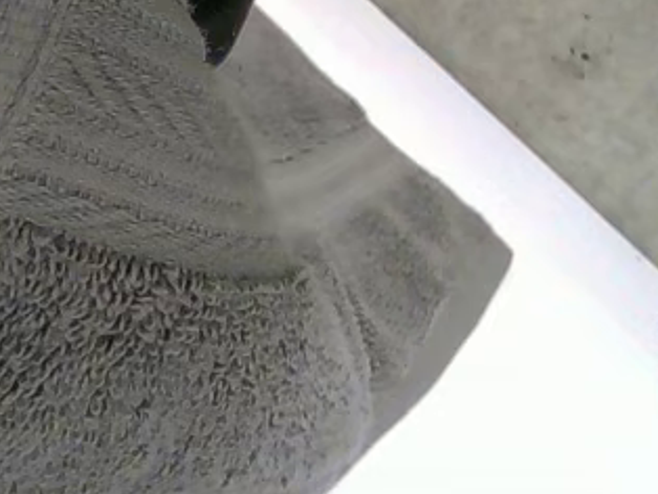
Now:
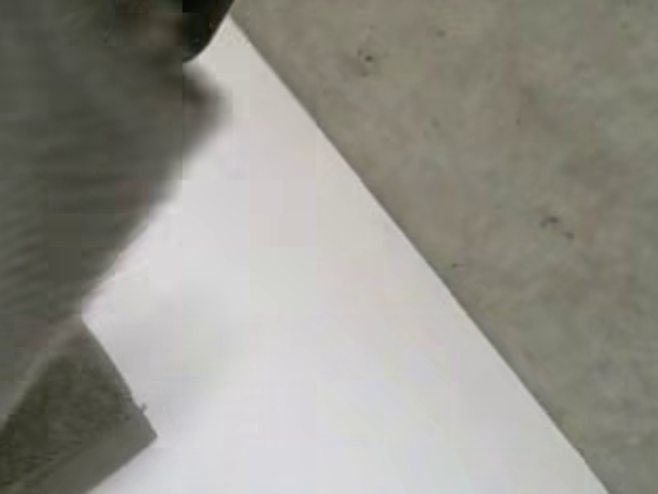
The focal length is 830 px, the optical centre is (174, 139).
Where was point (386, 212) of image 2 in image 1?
[626, 239]
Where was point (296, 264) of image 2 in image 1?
[567, 311]
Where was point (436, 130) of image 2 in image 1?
out of view
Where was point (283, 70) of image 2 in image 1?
[473, 82]
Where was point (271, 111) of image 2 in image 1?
[476, 130]
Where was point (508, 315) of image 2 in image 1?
out of view
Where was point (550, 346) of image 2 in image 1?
out of view
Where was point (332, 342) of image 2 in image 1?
[638, 408]
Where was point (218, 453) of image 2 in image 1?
out of view
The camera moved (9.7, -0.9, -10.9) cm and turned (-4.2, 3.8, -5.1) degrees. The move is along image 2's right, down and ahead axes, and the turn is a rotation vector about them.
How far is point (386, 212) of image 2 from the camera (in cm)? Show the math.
In image 1: (626, 239)
Lens distortion: small
Without the rotation = (626, 239) rotated by (4.2, -3.8, 5.1) degrees = (547, 211)
Disparity in x = 547 - 386 = 161 px
Pixels from centre = 547 - 174 = 373 px
Depth = (focal length * move right - pixels from centre * move ahead) / disparity = (830 * 9.7 - 373 * (-10.9)) / 161 = (8051 - (-4065.7)) / 161 = 12116.7 / 161 = 75.3 cm
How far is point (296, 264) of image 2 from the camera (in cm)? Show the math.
In image 1: (567, 311)
Lens distortion: small
Without the rotation = (567, 311) rotated by (4.2, -3.8, 5.1) degrees = (484, 275)
Disparity in x = 484 - 296 = 188 px
Pixels from centre = 484 - 174 = 310 px
Depth = (focal length * move right - pixels from centre * move ahead) / disparity = (830 * 9.7 - 310 * (-10.9)) / 188 = (8051 - (-3379)) / 188 = 11430 / 188 = 60.8 cm
